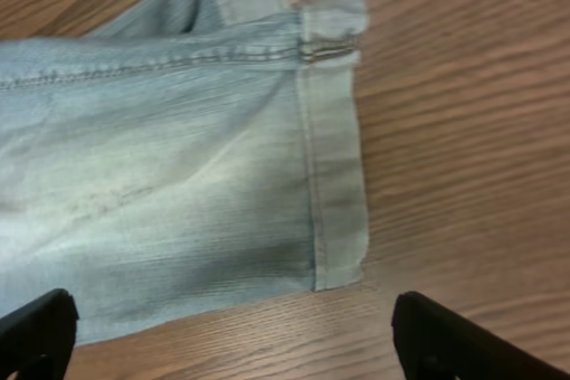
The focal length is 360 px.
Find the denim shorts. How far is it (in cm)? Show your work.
Pixel: (121, 163)
Edge pixels: (122, 16), (123, 335)
Apparent size = √((123 − 122)² + (335 − 16)²) = 319 px
Physical size ≈ 24.5 cm
Distance from the camera = focal length × physical size ÷ apparent size = 360 × 24.5 ÷ 319 = 27.6 cm
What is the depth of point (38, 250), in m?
0.280
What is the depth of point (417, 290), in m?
0.250
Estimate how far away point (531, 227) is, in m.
0.228
